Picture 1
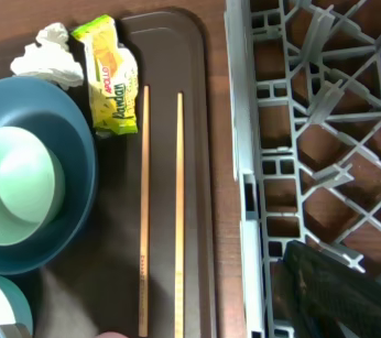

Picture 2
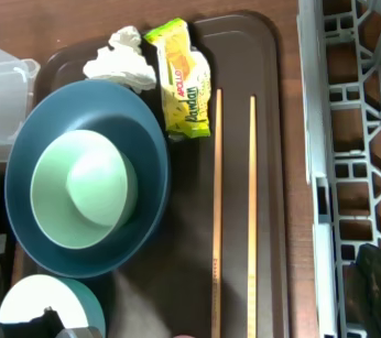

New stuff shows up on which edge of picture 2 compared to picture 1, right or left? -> left
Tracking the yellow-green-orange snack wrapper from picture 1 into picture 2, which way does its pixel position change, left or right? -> right
